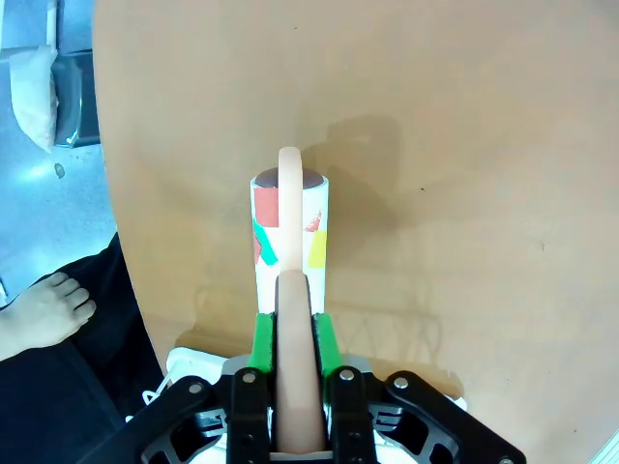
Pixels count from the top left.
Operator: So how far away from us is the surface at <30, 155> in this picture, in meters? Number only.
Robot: 1.352
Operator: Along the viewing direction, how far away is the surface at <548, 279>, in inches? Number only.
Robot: 8.8
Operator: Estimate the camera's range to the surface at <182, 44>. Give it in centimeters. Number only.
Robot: 22.2
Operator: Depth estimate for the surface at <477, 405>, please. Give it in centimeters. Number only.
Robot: 29.6
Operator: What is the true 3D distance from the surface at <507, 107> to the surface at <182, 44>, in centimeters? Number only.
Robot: 23.1
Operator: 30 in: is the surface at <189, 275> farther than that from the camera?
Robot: no
